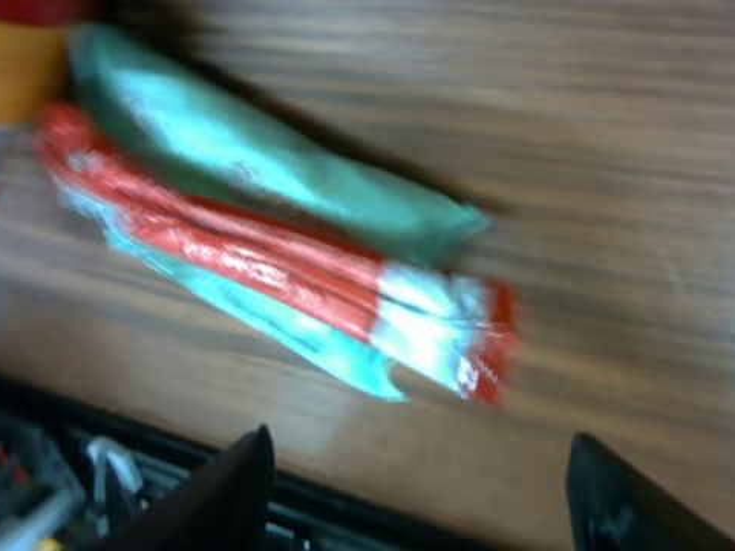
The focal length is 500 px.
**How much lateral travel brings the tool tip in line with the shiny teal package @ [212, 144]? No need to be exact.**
6 cm left

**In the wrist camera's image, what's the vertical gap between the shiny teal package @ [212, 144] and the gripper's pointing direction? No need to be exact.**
5 cm up

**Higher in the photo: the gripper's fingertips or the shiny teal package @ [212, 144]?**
The shiny teal package @ [212, 144]

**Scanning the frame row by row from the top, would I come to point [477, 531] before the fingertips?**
No

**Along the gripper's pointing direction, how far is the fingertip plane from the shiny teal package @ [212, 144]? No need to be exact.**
Around 7 cm

